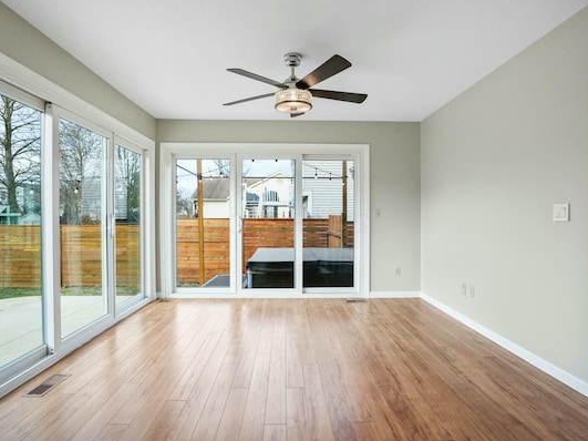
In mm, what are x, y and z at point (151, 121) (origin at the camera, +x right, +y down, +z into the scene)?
(-1921, -1332, 4481)

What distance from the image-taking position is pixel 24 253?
2473 mm

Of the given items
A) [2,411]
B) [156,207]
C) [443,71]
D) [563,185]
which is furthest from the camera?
[156,207]

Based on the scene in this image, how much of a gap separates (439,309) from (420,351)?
1479 mm

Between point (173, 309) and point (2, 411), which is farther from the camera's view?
point (173, 309)

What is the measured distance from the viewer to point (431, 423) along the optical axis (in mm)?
1835

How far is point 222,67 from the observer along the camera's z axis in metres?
3.02

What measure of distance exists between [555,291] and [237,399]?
7.79ft

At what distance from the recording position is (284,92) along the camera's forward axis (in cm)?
269

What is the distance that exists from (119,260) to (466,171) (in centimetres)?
401

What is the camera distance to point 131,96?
3.77 m

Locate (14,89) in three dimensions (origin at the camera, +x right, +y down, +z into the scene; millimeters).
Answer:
(-1961, -922, 2350)

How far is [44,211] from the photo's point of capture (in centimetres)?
264

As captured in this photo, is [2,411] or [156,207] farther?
[156,207]

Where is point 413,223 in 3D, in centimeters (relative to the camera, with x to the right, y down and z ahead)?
(172, 4, 475)

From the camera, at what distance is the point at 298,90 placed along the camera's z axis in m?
2.66

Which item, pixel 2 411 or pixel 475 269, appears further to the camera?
pixel 475 269

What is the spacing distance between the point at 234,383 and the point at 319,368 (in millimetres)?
650

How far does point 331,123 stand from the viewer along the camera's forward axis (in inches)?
185

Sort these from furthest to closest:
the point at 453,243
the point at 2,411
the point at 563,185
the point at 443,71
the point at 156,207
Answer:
the point at 156,207 → the point at 453,243 → the point at 443,71 → the point at 563,185 → the point at 2,411

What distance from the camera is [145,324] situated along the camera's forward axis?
361 centimetres

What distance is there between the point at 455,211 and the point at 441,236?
472 mm

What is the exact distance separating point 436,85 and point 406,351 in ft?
8.70
